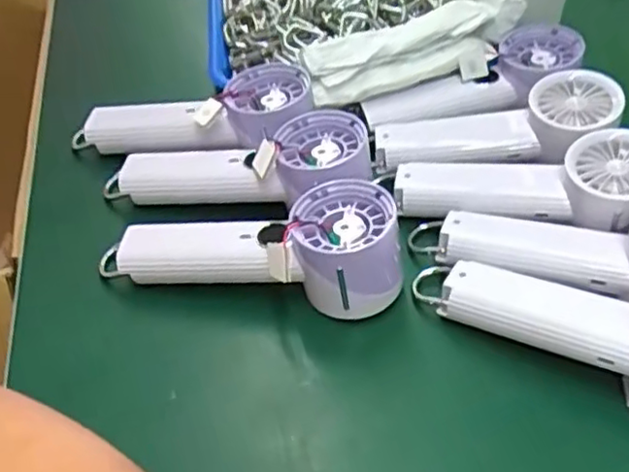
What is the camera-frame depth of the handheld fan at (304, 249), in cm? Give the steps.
Edges: (99, 262), (402, 262)
Real size across the line of sight ≈ 18.6 cm
Apparent size = 402 - 99 = 303 px
Focal length ≈ 670 px
Depth = focal length * real size / apparent size = 670 * 18.6 / 303 = 41.1 cm
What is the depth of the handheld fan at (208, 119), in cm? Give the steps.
Edges: (74, 151), (311, 90)
Real size across the line of sight ≈ 18.1 cm
Apparent size = sqrt((311 - 74)^2 + (151 - 90)^2) = 245 px
Depth = focal length * real size / apparent size = 670 * 18.1 / 245 = 49.5 cm
